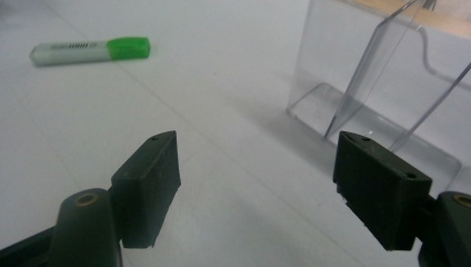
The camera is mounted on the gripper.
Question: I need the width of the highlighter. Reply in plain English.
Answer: It's about 2.2 centimeters across.

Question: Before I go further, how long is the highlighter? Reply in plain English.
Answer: I'd put the highlighter at 12.4 centimeters.

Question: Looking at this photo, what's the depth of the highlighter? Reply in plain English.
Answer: Roughly 25.3 centimeters.

